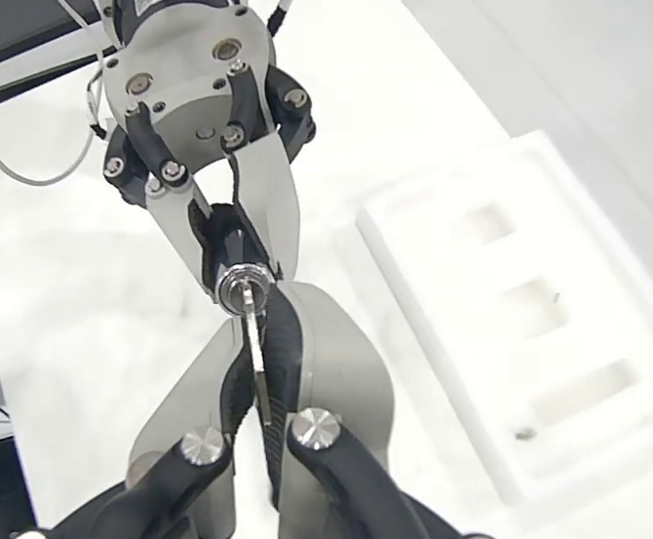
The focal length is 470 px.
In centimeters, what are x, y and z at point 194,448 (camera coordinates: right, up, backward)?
(-2.3, -3.1, -7.7)

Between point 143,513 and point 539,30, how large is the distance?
181.8cm

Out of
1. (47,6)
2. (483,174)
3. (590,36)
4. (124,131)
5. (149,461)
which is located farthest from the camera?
(590,36)

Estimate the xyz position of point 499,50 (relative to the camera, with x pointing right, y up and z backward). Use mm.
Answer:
(523, 670, -1522)

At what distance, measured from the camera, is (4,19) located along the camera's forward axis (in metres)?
0.935

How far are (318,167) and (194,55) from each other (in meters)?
0.336

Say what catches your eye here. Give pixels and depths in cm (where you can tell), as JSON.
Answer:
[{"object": "foam tray", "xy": [465, 349], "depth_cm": 42.4}, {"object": "key", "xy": [254, 351]}]

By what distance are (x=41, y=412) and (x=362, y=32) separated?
0.580m

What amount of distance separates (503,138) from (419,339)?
26.1cm

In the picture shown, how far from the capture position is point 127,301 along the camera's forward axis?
462 mm

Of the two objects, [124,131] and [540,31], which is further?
[540,31]

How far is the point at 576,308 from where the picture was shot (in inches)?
17.63

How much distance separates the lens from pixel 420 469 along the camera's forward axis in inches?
16.19

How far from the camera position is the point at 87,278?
1.544 ft

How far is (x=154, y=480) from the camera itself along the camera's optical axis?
0.234 feet

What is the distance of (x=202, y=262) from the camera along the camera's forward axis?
0.176 metres

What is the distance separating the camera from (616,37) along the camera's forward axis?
60.75 inches
